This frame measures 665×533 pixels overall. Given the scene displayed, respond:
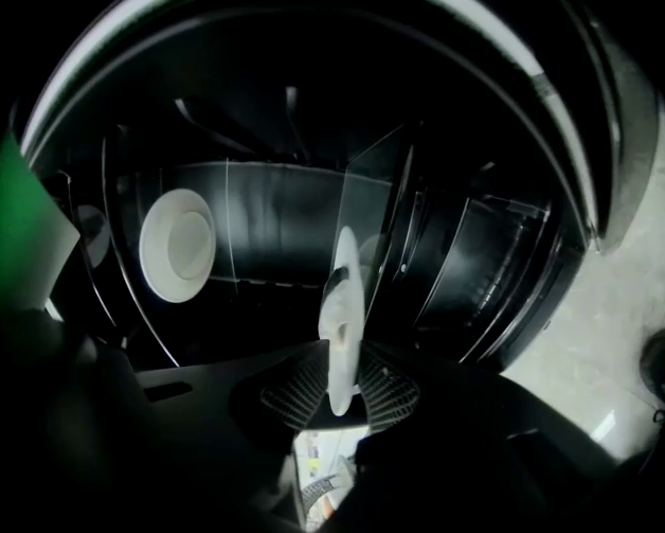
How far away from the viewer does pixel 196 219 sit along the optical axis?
197 mm

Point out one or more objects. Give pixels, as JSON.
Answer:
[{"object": "shelf plate", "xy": [175, 246]}]

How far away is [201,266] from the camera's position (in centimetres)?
21.7

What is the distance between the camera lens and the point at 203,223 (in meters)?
0.211

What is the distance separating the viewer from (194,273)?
0.204 meters

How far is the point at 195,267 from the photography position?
20.6cm
